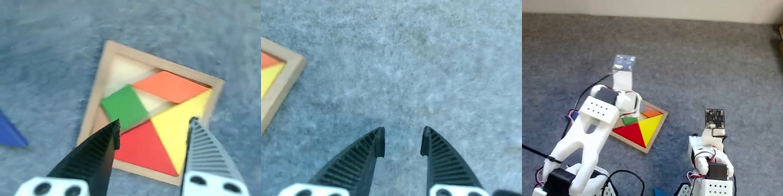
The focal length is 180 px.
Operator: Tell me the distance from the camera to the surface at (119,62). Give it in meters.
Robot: ~0.182 metres
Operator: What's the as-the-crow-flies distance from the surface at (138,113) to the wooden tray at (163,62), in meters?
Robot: ~0.056 metres
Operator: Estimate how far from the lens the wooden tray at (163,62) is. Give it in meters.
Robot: ~0.179 metres
